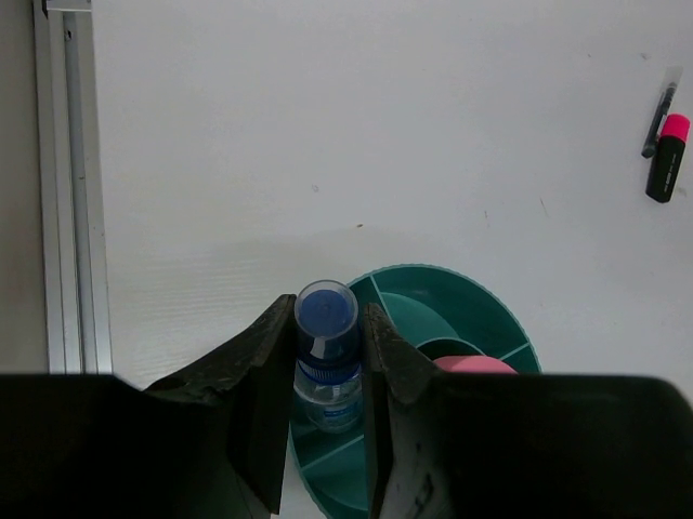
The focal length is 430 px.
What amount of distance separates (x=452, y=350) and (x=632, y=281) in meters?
0.29

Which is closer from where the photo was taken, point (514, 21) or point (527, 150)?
point (527, 150)

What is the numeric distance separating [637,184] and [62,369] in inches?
21.05

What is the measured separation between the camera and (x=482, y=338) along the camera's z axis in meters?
0.26

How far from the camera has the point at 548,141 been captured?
41.7 cm

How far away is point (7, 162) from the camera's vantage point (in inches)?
11.49

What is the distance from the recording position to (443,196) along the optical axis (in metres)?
0.37

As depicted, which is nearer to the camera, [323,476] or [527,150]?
[323,476]

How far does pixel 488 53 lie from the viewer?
1.404 feet

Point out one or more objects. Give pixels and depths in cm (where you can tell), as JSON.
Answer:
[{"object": "thin dark pen", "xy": [653, 134], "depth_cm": 45.0}, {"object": "clear blue-capped tube", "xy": [328, 345]}, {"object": "pink-capped black marker", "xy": [668, 157], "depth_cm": 43.5}, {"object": "teal cup", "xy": [478, 308], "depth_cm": 25.8}]

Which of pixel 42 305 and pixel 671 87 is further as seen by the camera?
pixel 671 87

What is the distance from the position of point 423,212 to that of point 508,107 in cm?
15.5

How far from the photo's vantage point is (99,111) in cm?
31.5

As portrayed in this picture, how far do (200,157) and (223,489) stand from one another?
29.7cm

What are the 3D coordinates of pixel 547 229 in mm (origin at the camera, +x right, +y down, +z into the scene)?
(184, -31, 388)

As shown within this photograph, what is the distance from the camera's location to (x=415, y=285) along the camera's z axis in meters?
0.27

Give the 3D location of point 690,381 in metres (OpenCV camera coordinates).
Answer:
(0.314, 0.108, 0.384)

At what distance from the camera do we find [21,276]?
282 millimetres
